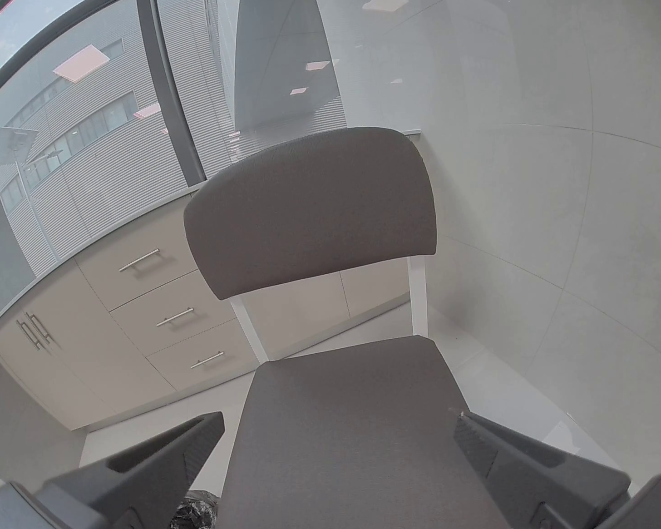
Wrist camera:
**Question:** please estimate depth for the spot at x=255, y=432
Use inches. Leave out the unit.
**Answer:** 12.0

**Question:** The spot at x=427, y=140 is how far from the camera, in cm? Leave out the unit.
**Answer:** 76.6

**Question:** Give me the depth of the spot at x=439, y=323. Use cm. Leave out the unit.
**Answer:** 99.6

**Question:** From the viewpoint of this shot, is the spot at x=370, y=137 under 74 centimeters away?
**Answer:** Yes

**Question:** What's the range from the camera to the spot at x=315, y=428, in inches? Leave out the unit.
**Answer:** 11.6

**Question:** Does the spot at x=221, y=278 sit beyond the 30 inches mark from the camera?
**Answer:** No

